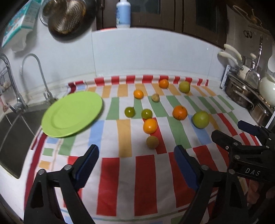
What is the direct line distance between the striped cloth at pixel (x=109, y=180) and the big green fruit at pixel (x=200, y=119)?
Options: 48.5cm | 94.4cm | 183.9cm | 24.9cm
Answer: 24.9cm
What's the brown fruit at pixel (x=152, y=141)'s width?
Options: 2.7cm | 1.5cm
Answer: 2.7cm
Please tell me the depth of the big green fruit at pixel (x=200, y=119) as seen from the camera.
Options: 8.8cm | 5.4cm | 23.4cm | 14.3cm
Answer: 23.4cm
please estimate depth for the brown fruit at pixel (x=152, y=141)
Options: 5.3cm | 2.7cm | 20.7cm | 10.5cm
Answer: 20.7cm
